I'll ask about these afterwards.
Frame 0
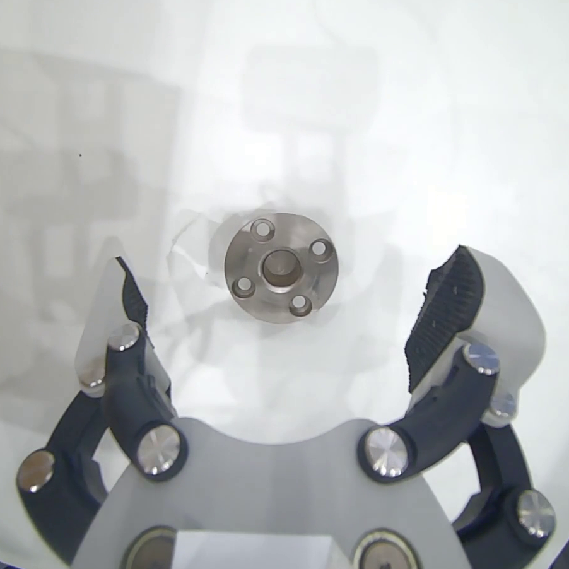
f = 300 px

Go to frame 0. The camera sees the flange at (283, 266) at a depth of 5.9 in.
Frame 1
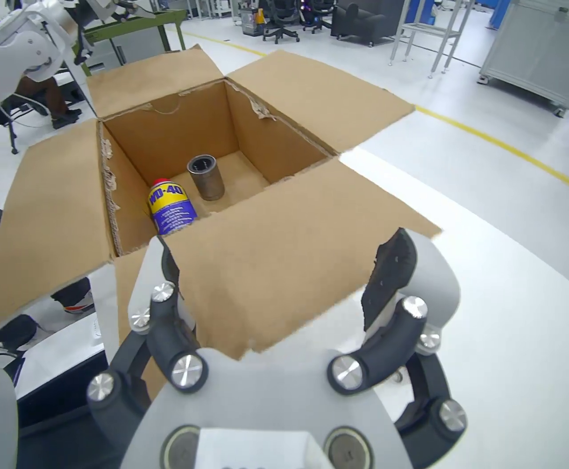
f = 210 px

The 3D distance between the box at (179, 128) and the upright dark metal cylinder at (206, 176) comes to 5.0 in.
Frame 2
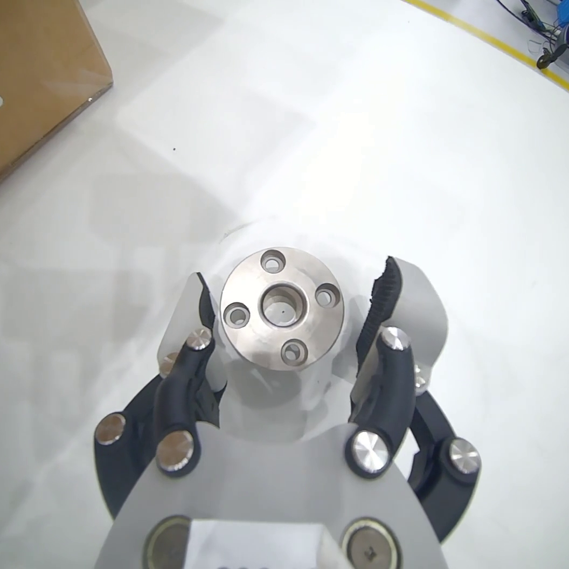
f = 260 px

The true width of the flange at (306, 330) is 2.0 in.
